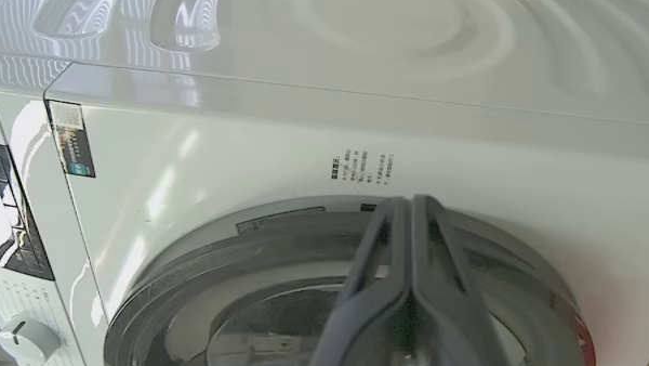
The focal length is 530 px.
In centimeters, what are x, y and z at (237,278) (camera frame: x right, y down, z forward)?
(-7.5, 8.2, 47.4)

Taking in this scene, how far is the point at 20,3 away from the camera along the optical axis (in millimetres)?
542

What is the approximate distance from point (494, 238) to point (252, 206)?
0.210m

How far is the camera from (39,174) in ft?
1.549

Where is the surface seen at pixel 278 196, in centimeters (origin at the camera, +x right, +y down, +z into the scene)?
(-3.9, 1.1, 46.0)

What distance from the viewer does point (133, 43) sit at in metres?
0.498

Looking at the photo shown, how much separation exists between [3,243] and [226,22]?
0.974ft

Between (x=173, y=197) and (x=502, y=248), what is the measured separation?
28.3cm

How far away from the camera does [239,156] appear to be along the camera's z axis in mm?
439

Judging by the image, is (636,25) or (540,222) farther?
(636,25)

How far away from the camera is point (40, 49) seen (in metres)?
0.477

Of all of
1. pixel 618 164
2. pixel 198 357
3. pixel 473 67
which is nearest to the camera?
pixel 618 164

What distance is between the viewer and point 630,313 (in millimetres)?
512

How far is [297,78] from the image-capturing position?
0.469 m

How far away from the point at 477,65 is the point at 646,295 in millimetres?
283

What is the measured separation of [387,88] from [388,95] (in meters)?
0.011

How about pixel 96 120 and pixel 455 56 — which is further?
pixel 455 56

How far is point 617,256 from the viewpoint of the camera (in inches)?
18.31

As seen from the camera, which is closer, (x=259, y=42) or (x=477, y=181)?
(x=477, y=181)

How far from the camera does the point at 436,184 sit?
43.4cm

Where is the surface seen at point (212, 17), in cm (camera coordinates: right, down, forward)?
(-11.4, -16.9, 55.5)

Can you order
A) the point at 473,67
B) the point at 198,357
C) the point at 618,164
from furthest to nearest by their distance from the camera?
the point at 198,357
the point at 473,67
the point at 618,164

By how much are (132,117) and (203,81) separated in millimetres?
64
